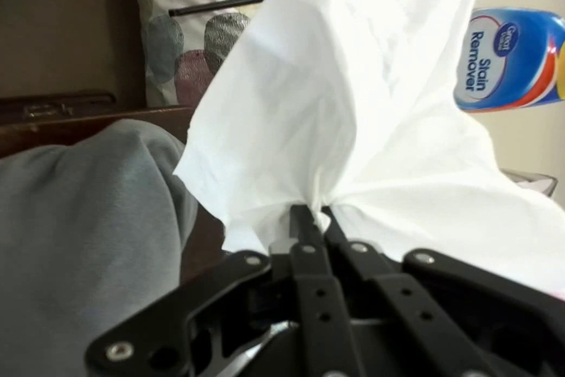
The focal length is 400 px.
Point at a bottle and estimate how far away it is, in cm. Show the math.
Location: (509, 61)
Opposite edges: (519, 8), (519, 107)
Size in pixels = 107 - 8 = 99 px
True size ≈ 9.7 cm
Distance = focal length × true size / size in pixels = 400 × 9.7 / 99 = 39.2 cm
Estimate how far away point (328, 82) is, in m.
0.15
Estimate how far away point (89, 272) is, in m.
0.32
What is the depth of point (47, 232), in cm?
32.6
